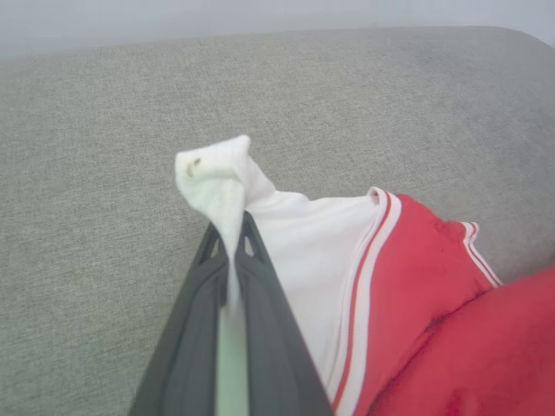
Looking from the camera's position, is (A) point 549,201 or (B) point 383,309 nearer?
(B) point 383,309

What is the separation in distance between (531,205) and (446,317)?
0.531ft

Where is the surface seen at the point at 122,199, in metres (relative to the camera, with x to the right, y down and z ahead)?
(-0.106, -0.006, 0.184)

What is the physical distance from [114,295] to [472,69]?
1.501 ft

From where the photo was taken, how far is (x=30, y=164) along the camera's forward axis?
181 millimetres

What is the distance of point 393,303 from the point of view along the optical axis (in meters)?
0.174

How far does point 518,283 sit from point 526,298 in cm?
1.5

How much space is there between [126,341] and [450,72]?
42.4 centimetres

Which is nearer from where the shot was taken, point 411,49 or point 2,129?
point 2,129

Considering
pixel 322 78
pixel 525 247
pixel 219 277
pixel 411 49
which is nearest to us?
pixel 219 277

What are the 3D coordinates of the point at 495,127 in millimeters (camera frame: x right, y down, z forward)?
(226, -84, 312)

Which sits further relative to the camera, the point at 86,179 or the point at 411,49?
the point at 411,49

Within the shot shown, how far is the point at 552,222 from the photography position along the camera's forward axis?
0.267 m

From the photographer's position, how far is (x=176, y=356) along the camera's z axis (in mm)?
56

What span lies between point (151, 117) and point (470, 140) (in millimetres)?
299

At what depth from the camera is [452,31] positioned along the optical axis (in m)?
0.428

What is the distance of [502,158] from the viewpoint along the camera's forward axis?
28.9 cm

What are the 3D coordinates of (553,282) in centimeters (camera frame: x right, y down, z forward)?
(18.0, 4.8, 19.8)

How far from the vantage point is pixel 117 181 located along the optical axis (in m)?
0.189

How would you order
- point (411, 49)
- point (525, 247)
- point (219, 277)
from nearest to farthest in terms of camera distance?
point (219, 277), point (525, 247), point (411, 49)

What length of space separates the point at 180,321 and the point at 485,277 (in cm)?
22.9

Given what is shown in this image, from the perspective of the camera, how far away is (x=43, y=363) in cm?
13.4

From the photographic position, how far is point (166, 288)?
165mm
